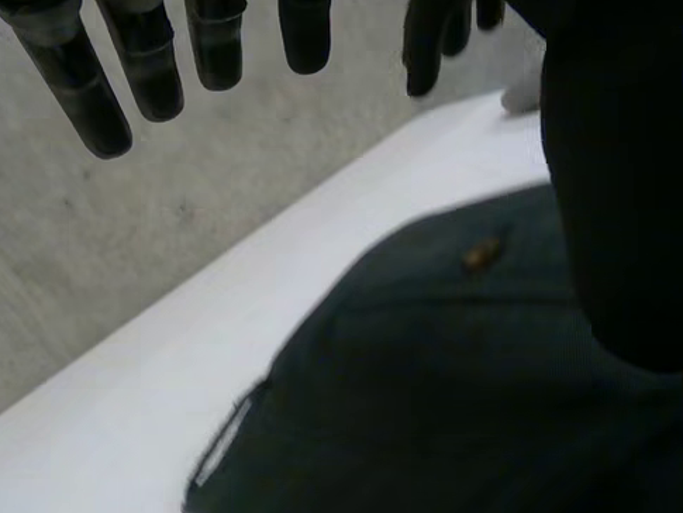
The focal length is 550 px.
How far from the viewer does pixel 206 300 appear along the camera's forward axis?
1.853ft

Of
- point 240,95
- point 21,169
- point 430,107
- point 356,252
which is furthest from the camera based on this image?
point 430,107

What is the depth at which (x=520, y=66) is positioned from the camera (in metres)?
1.10

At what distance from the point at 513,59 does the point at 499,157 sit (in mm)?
646

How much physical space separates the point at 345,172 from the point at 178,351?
1.369 feet

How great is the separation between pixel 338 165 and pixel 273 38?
0.649ft

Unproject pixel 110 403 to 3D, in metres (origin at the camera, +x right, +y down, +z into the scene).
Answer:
(-0.189, 0.120, 0.438)

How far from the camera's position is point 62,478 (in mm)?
358

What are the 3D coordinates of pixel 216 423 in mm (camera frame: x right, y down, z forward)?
(-77, 102, 330)

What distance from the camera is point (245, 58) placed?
74.5 centimetres

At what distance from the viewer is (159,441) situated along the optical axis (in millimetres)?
342

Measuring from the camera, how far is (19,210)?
58.4 centimetres

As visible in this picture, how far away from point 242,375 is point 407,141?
507mm

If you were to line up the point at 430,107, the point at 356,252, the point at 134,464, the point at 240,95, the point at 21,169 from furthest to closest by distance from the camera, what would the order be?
the point at 430,107, the point at 240,95, the point at 21,169, the point at 356,252, the point at 134,464

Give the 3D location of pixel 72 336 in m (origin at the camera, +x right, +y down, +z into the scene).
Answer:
(-0.307, 0.091, 0.614)

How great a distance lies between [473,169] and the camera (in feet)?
1.74

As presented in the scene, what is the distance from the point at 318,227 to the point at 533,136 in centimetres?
23.4

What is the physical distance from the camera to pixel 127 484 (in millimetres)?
315

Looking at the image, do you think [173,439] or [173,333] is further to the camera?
[173,333]

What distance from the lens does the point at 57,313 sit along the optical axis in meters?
0.61

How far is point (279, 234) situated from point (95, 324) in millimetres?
240

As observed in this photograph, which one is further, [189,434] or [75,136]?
[75,136]
